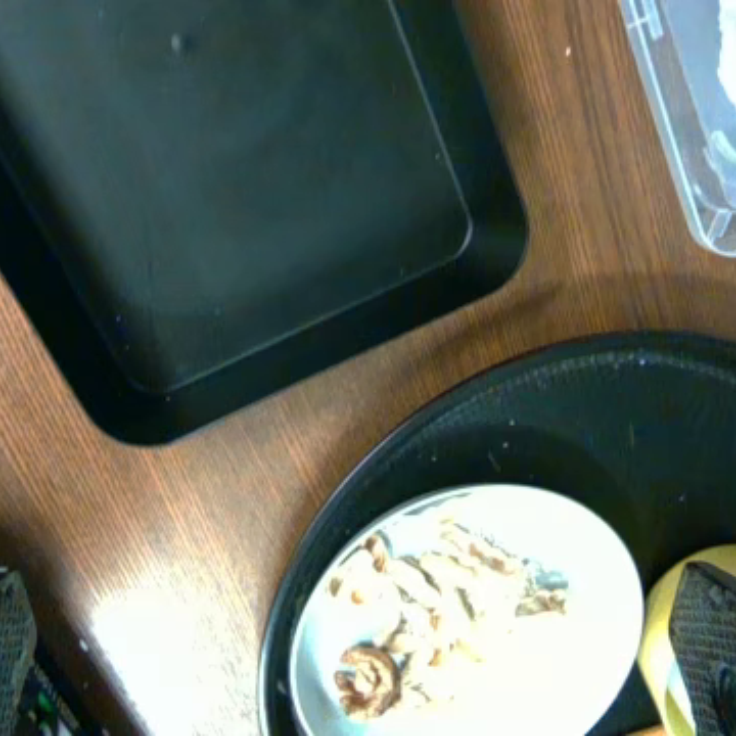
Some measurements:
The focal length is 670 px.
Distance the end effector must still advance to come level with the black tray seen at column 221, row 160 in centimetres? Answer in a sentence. For the fingertips to be even with the black tray seen at column 221, row 160, the arm must advance 21 cm.
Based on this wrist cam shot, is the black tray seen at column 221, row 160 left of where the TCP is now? Yes
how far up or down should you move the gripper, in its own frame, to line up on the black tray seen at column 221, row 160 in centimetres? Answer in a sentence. In the wrist camera image, the vertical offset of the black tray seen at column 221, row 160 from the gripper's pointing line is 3 cm up.
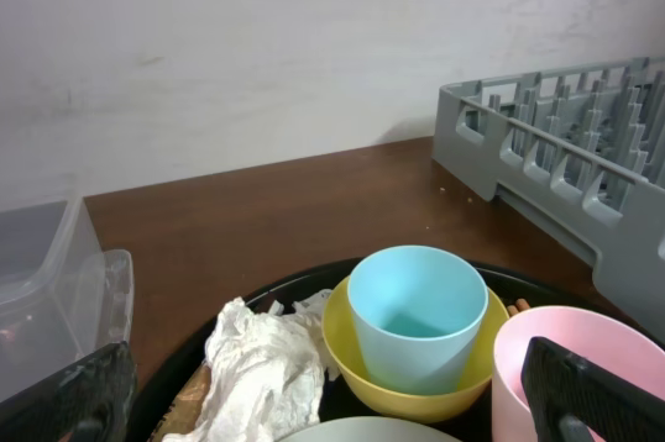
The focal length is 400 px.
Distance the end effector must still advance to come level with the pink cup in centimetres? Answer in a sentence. For the fingertips to be even with the pink cup, the arm must advance 9 cm.
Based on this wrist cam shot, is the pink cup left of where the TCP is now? No
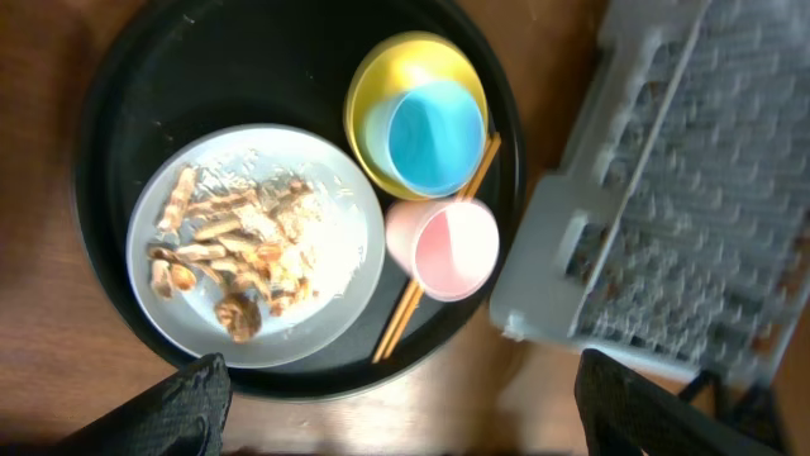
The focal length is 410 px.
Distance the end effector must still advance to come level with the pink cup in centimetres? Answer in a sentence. For the fingertips to be even with the pink cup, the arm must advance 22 cm.
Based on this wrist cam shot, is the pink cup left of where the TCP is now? No
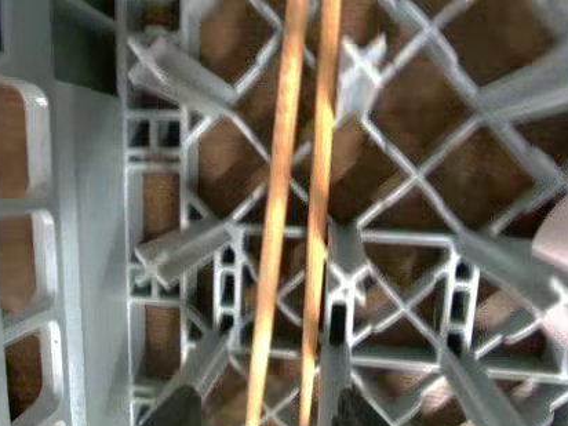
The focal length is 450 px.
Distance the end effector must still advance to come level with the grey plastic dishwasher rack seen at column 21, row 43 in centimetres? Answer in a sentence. For the fingertips to be even with the grey plastic dishwasher rack, the arm must advance 8 cm.
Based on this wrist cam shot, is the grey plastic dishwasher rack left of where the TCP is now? Yes
